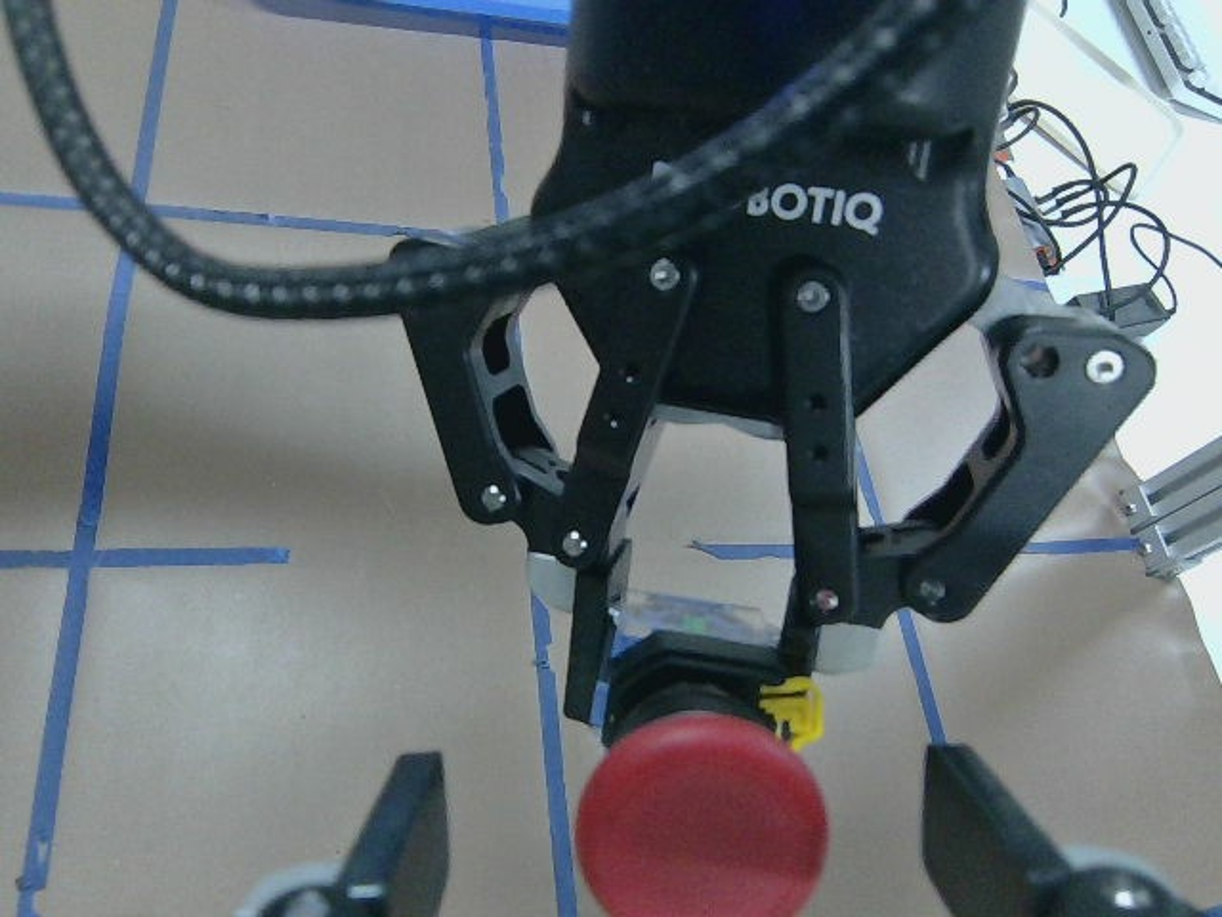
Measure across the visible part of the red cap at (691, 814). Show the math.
Real span ~ 3.6 cm
Endpoints: (579, 814), (825, 814)
Apparent span = 825 - 579 = 246 px
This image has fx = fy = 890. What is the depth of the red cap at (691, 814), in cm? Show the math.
Distance = focal length * real span / apparent span = 890 * 3.6 / 246 = 13.0 cm
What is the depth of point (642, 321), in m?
0.160
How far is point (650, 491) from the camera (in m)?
0.568
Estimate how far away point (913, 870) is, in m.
0.109
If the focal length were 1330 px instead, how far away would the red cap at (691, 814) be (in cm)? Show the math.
Distance = focal length * real span / apparent span = 1330 * 3.6 / 246 = 19.5 cm
